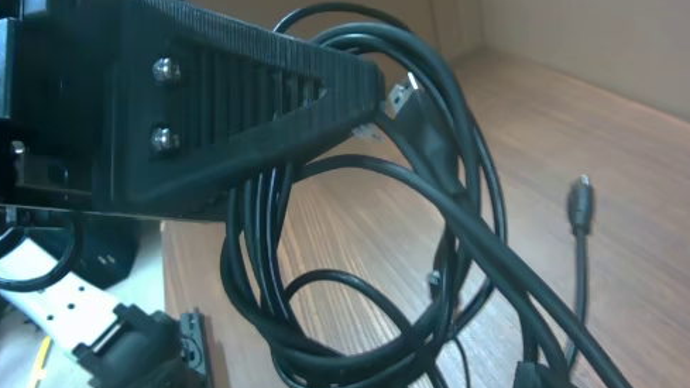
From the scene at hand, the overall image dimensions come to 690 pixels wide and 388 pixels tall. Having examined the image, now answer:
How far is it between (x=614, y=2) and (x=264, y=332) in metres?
0.759

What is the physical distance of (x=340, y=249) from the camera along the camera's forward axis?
2.188ft

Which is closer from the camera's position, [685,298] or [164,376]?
[164,376]

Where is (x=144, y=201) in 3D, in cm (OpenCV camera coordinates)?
(-5.9, 0.2, 13.6)

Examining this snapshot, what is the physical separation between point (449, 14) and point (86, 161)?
962mm

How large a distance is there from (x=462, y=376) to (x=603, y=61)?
581 mm

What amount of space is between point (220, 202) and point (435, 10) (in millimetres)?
927

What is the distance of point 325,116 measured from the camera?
5.20 inches

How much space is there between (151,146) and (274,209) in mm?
40

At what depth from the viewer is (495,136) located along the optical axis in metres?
0.757

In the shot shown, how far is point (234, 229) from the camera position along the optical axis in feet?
0.487

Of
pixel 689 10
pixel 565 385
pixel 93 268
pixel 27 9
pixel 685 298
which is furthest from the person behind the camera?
pixel 93 268

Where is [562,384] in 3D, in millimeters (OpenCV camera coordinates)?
(38, 33, 77)

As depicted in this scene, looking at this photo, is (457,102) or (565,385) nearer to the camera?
(565,385)

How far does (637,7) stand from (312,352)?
28.93 inches

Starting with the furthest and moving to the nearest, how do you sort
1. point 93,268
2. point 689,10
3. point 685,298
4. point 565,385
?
point 93,268, point 689,10, point 685,298, point 565,385

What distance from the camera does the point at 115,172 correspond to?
0.137 meters

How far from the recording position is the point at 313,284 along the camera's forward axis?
627mm

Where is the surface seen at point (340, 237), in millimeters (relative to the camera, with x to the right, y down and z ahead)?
(-5, 66, 684)

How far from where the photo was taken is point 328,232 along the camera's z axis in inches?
27.79

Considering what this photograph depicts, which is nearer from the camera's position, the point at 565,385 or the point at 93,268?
the point at 565,385

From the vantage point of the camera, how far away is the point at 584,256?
51.2cm

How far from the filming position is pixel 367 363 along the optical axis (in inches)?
5.21
